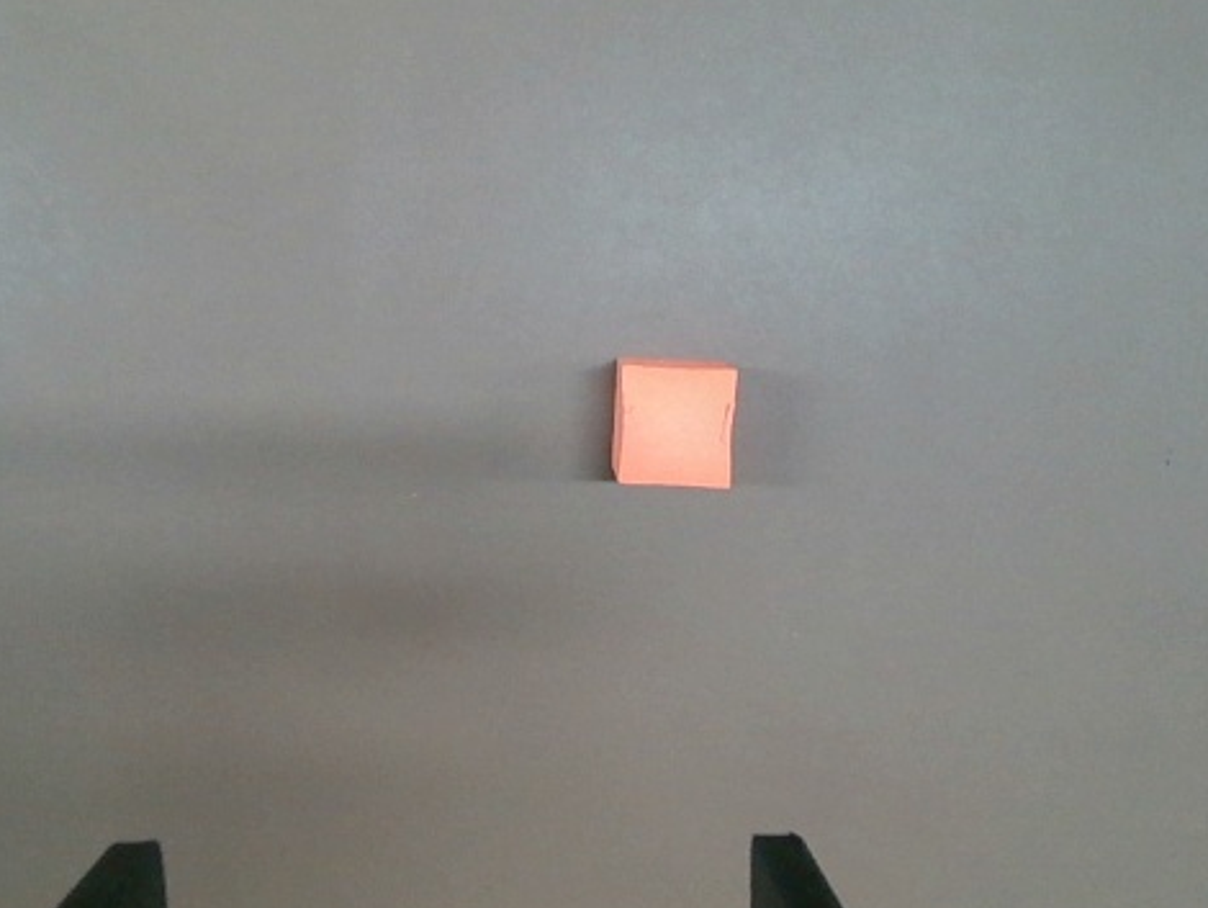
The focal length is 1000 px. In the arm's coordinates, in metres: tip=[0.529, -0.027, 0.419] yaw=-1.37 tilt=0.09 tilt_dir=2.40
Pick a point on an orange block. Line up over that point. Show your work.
Orange block: pixel (677, 423)
Where the gripper would land: (552, 470)
Gap right in the image ≈ 0.068 m
Gap up in the image ≈ 0.033 m
Image right, in the arm's axes = (cos(yaw), sin(yaw)) = (cos(-1.37), sin(-1.37)) = (0.199, -0.980)
Image up, in the arm's axes = (-sin(yaw), cos(yaw)) = (0.980, 0.199)
Move = gap right × image right + gap up × image up = 0.068 × (0.199, -0.980) + 0.033 × (0.980, 0.199) = (0.046, -0.060) m
New position = tip + move = (0.529, -0.027) + (0.046, -0.060) = (0.575, -0.087) m
Length of the move = √(0.046² + (-0.060)²) = 0.076 m
Lined up before the move (within 0.02 m)? 0.076 ≥ 0.02, so no
